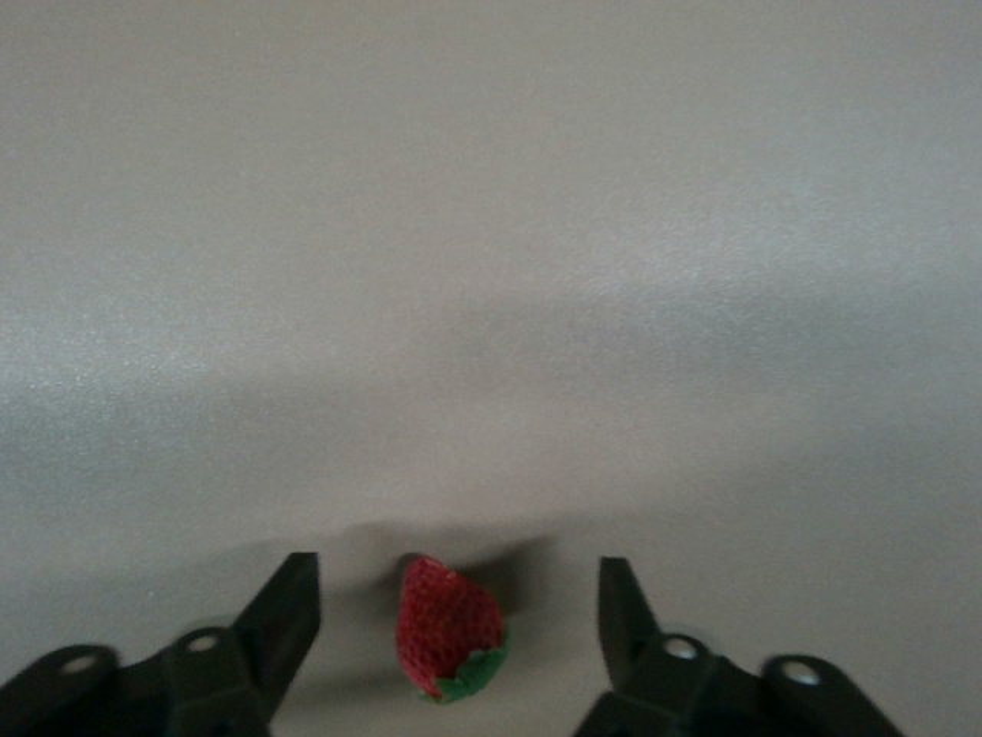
Any idea how wide the strawberry is? No need to be exact. Write numbers in words. Answer: Three centimetres
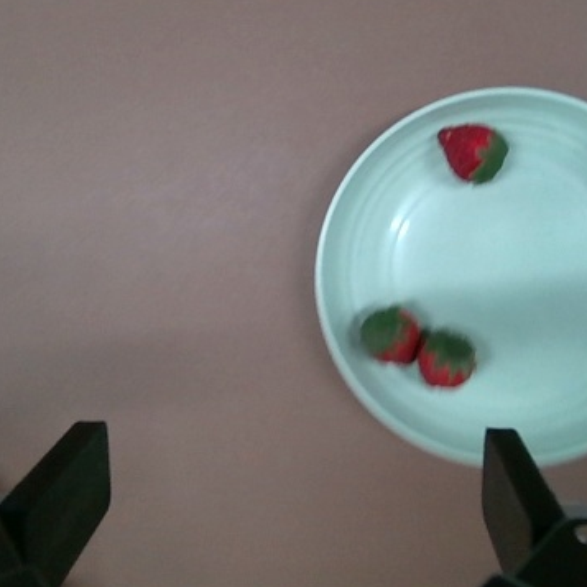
Any idea how wide the single strawberry is? No need to be exact. Write numbers in words. Answer: Three centimetres
